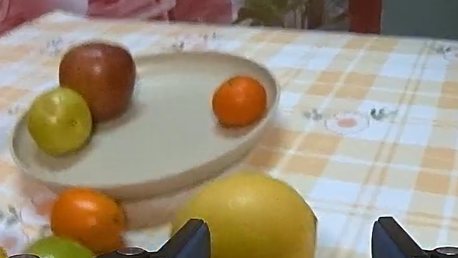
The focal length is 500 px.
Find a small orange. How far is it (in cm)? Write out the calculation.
Location: (238, 101)
Edges: (212, 101), (267, 101)
Span in pixels = 267 − 212 = 55 px
True span ≈ 3.8 cm
Depth = focal length × true span ÷ span in pixels = 500 × 3.8 ÷ 55 = 34.5 cm
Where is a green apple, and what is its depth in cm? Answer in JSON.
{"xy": [57, 117], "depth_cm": 31.1}
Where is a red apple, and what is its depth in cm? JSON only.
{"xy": [102, 71], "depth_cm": 34.4}
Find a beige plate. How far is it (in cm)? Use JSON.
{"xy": [168, 144], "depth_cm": 33.5}
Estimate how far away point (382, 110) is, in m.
0.362
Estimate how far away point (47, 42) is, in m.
0.587
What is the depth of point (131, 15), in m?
0.845
